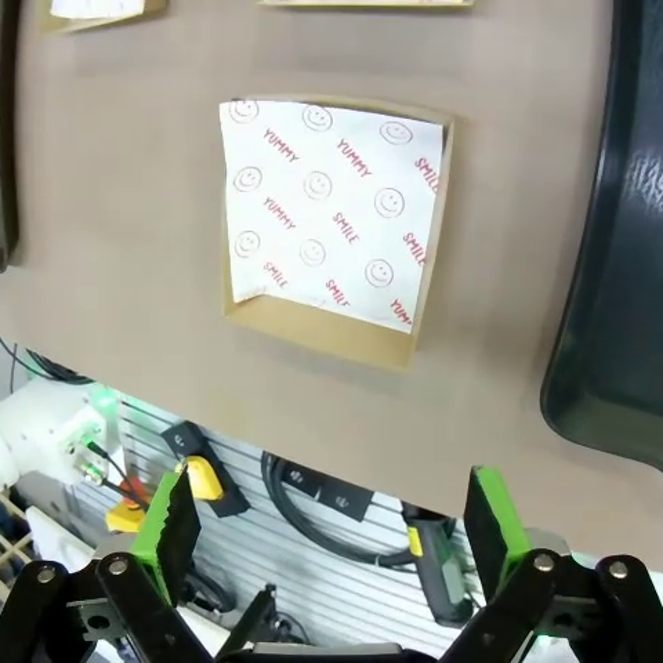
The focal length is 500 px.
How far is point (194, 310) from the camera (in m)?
0.37
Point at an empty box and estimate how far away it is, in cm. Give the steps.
Location: (325, 221)
Opposite edges: (303, 345), (340, 100)
Apparent size = sqrt((340 - 303)^2 + (345 - 100)^2) = 248 px
Actual size ≈ 14.6 cm
Depth = focal length * actual size / apparent size = 500 * 14.6 / 248 = 29.4 cm
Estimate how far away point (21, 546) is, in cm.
241.0
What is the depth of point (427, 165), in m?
0.26
